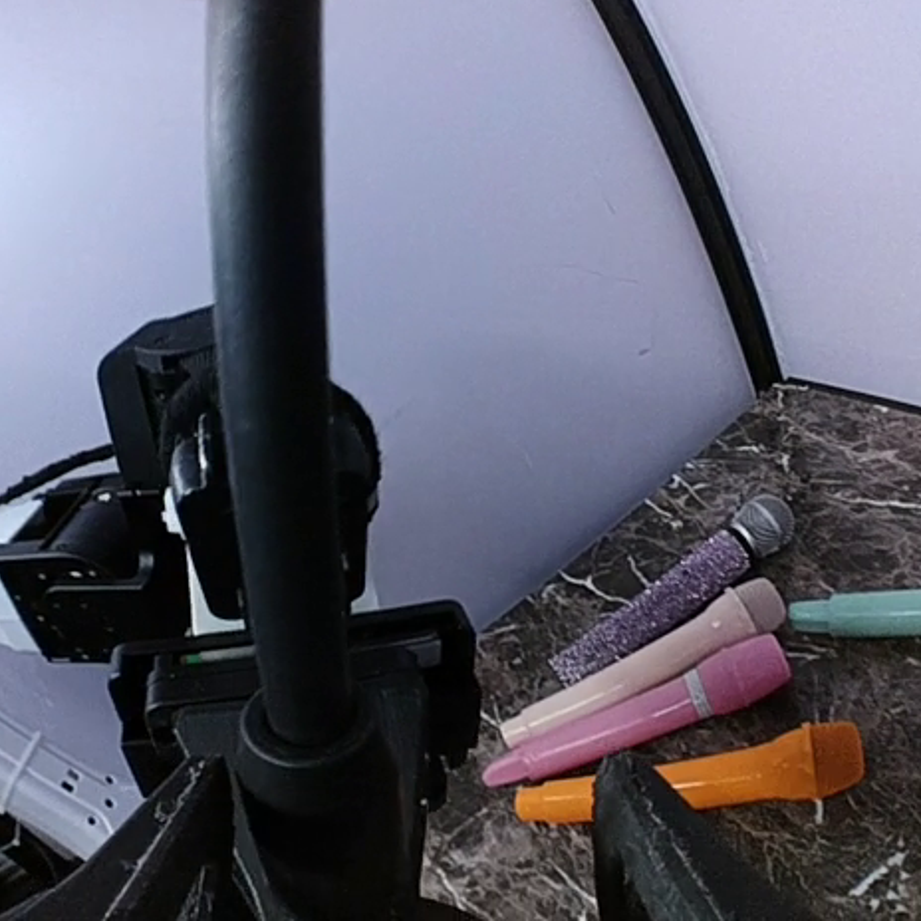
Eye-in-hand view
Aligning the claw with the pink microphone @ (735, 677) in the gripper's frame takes 9 in to the right and 9 in down.
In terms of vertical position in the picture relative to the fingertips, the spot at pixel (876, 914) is further down.
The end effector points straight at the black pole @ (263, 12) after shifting 1 in to the left and 4 in up.
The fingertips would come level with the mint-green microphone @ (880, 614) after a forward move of 9 in.
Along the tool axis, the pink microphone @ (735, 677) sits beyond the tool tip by 9 in.
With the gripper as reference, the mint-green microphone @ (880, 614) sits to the right.
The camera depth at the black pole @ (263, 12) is 2 in.
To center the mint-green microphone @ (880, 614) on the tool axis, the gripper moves 13 in to the right and 7 in down.
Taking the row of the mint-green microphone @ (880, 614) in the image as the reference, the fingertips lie below it.
